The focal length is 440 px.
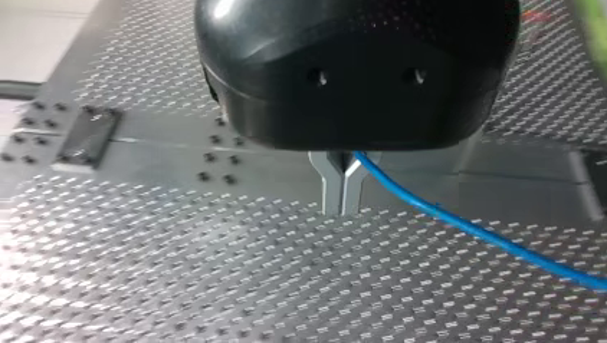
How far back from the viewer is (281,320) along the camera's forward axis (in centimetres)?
40.9

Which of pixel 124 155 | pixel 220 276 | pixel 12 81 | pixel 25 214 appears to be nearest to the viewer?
pixel 220 276

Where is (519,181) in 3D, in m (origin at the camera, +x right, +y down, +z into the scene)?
(0.254, 0.012, 0.512)

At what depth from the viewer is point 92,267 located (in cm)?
44.3

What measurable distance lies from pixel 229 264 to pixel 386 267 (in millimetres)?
160

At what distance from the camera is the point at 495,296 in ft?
1.392

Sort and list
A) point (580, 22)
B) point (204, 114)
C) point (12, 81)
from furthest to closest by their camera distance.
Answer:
1. point (580, 22)
2. point (12, 81)
3. point (204, 114)

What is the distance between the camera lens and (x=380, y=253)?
0.453 m

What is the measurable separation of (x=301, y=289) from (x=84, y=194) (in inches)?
10.64

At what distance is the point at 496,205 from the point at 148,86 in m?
0.473

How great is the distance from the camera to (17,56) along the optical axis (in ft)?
5.639

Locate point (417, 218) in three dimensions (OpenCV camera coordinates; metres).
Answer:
(0.126, 0.052, 0.480)

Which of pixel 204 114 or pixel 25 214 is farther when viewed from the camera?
pixel 204 114

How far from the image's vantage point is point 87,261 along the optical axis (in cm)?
44.7

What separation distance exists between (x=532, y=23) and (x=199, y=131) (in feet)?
1.816

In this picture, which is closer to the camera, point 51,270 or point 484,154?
point 51,270

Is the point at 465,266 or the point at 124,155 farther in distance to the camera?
the point at 124,155

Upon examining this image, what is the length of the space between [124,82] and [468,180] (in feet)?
1.551

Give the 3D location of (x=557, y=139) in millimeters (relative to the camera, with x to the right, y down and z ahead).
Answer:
(321, -40, 553)

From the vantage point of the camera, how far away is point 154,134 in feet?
1.822

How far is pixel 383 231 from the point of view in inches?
18.45

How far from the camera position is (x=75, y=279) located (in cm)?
43.6

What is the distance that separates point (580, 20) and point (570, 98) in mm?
204
